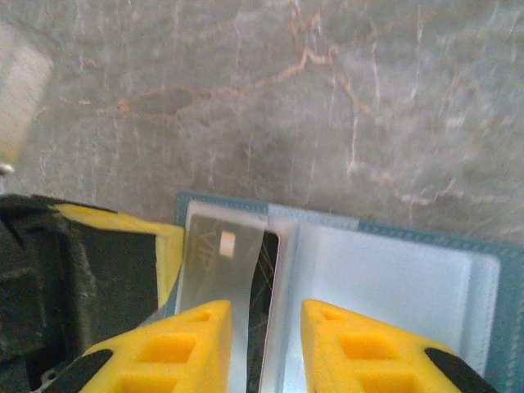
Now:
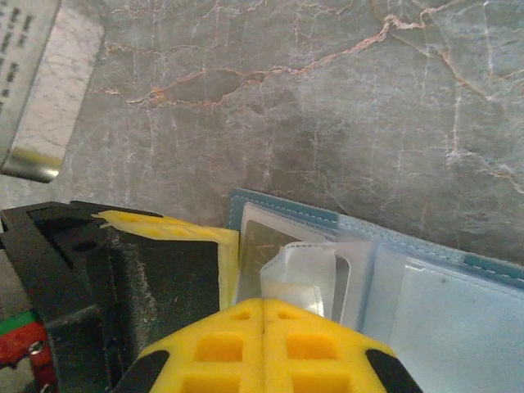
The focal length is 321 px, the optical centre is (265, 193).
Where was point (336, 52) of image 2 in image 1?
[267, 78]
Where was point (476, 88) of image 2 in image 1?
[368, 113]
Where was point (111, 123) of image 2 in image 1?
[82, 130]
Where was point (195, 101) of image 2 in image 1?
[154, 113]
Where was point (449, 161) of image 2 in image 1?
[349, 170]
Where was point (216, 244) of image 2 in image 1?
[155, 235]
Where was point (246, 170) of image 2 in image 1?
[194, 175]
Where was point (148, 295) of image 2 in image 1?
[89, 272]
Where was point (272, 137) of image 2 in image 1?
[215, 147]
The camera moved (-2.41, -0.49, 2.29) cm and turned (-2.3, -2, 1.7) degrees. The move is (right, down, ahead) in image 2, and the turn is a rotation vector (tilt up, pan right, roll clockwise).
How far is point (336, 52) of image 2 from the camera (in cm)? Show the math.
In image 1: (267, 78)
Lens distortion: small
With the camera's turn undone = (267, 78) rotated by (2.3, 2, -1.7) degrees = (275, 63)
Parallax in x = 275 − 336 = -61 px
Pixels from centre = 275 − 265 = 10 px
Depth = (focal length × move right − pixels from centre × move ahead) / parallax = (321 × (-2.41) − 10 × 2.29) / (-61) = (-773.61 − 22.9) / (-61) = -796.51 / (-61) = 13.1 cm
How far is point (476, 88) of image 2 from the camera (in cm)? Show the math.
In image 1: (368, 113)
Lens distortion: small
With the camera's turn undone = (368, 113) rotated by (2.3, 2, -1.7) degrees = (379, 95)
Parallax in x = 379 − 476 = -97 px
Pixels from centre = 379 − 265 = 114 px
Depth = (focal length × move right − pixels from centre × move ahead) / parallax = (321 × (-2.41) − 114 × 2.29) / (-97) = (-773.61 − 261.06) / (-97) = -1034.67 / (-97) = 10.7 cm
